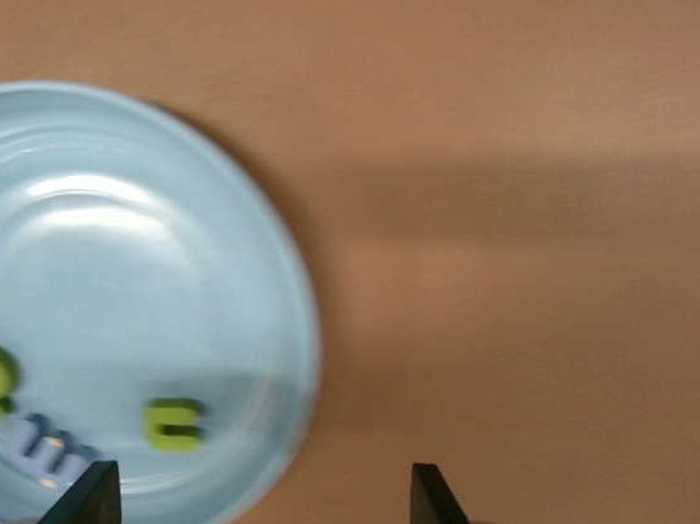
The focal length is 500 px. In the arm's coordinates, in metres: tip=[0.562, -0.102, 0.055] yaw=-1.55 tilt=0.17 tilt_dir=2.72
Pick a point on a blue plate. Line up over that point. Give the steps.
Blue plate: at (114, 247)
Spot straight below the gripper: (277, 431)
Error right in the image ~ -0.068 m
Error up in the image ~ 0.074 m
Image right, in the arm's axes = (cos(yaw), sin(yaw)) = (cos(-1.55), sin(-1.55)) = (0.021, -1.000)
Image up, in the arm's axes = (-sin(yaw), cos(yaw)) = (1.000, 0.021)
Move = error right * image right + error up * image up = -0.068 * (0.021, -1.000) + 0.074 * (1.000, 0.021) = (0.073, 0.070) m
Goal = tip + move = (0.562, -0.102) + (0.073, 0.070) = (0.635, -0.032) m
Distance to move = sqrt(0.073**2 + 0.070**2) = 0.101 m
Lined up to begin with (within 0.02 m)? 0.101 >= 0.02, so no
